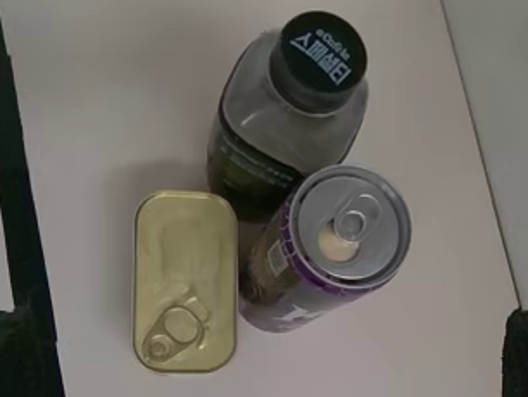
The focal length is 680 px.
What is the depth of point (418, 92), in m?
0.485
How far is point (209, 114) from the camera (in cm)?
43.9
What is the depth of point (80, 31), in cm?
42.5
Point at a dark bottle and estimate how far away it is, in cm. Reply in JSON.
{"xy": [292, 109], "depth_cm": 29.7}
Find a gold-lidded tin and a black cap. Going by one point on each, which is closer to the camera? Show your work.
Gold-lidded tin: at (185, 235), depth ≈ 37.2 cm
Black cap: at (318, 57), depth ≈ 28.2 cm
Depths: 28.2 < 37.2
Closer to the camera: black cap
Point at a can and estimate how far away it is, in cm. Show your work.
Position in the image: (333, 244)
Edge pixels: (278, 212), (361, 295)
Size in the image = √((361 − 278)² + (295 − 212)²) = 117 px
Real size ≈ 4.9 cm
Distance = focal length × real size ÷ size in the image = 680 × 4.9 ÷ 117 = 28.5 cm
